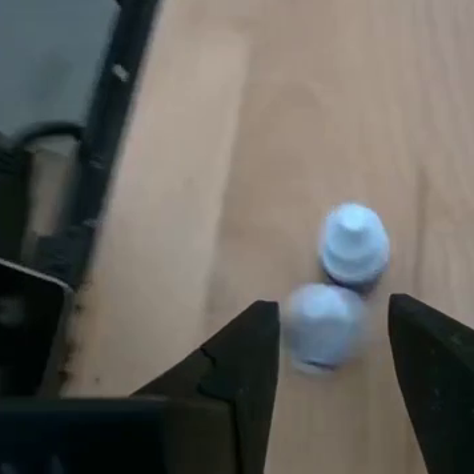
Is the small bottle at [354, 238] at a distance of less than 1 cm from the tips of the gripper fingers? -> no
